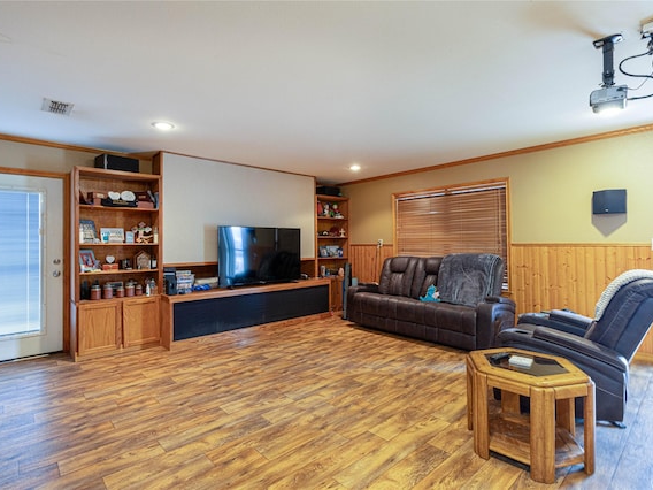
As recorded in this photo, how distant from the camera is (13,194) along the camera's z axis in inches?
144

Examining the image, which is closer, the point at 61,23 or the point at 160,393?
the point at 61,23

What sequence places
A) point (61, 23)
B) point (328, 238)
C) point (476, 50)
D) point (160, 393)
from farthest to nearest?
1. point (328, 238)
2. point (160, 393)
3. point (476, 50)
4. point (61, 23)

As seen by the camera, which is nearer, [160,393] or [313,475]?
[313,475]

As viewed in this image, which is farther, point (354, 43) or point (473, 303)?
point (473, 303)

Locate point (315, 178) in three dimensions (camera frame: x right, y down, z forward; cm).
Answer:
(-20, -116, 615)

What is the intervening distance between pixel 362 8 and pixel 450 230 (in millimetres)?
4049

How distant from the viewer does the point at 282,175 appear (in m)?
5.58

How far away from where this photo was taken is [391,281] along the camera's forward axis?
205 inches

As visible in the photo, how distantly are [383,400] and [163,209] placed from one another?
11.0ft

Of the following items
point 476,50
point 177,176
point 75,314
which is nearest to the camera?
point 476,50

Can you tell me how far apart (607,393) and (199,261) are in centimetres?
426

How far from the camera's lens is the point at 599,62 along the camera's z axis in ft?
7.57

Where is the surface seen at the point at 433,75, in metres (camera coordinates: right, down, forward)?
(0.74, -1.17, 2.44)

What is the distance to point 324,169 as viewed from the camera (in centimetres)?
549

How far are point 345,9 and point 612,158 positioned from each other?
3.66 metres

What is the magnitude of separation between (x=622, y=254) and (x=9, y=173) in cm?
656

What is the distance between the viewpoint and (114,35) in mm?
1882

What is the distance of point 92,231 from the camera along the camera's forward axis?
13.2ft

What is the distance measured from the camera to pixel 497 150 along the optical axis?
450 centimetres

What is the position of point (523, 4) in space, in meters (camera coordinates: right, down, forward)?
(0.96, -1.17, 1.74)

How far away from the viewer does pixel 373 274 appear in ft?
20.8

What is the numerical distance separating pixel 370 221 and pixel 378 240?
40 cm
